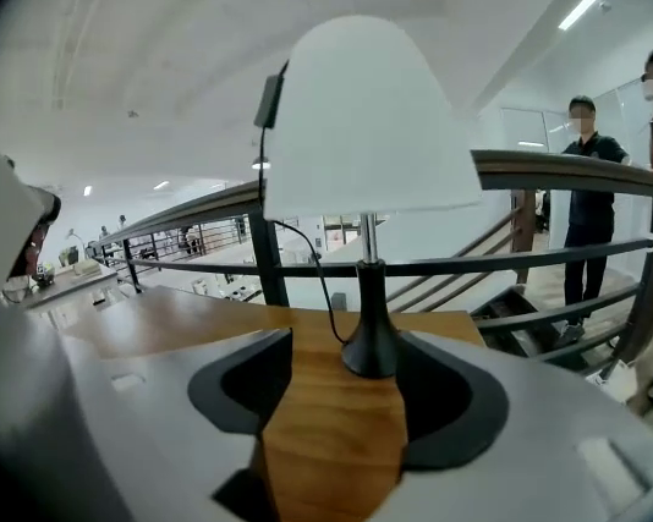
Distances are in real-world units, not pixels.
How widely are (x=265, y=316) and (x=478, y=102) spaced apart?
9.728 ft

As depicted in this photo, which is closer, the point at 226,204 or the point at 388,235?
the point at 226,204

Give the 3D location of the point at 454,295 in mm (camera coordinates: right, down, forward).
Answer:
(1352, 397, 1701)

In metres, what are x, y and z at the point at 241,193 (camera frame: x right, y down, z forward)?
(-0.217, -0.164, 0.433)

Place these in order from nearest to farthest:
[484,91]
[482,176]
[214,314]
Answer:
[482,176], [214,314], [484,91]

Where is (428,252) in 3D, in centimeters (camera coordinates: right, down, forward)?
(102.7, -7.3, 169.3)

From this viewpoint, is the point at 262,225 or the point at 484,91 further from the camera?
the point at 484,91

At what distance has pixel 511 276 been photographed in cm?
137.3

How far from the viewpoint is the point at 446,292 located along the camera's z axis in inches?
68.45

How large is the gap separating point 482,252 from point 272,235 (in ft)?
6.485

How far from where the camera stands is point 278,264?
511 mm

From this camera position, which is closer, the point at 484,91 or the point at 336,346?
the point at 336,346

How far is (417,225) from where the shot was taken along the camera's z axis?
5.447 ft

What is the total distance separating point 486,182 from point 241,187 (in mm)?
546

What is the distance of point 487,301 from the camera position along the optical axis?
1.544 metres

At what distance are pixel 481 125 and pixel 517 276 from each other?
218.2 centimetres

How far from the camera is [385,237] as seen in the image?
1.804 m

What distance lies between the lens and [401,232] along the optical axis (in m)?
1.735

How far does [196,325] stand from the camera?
37.3 centimetres

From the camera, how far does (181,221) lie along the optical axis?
1.899ft

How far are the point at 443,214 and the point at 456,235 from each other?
0.255 m

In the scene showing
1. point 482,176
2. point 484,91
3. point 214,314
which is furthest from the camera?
point 484,91

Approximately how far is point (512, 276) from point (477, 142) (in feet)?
6.456
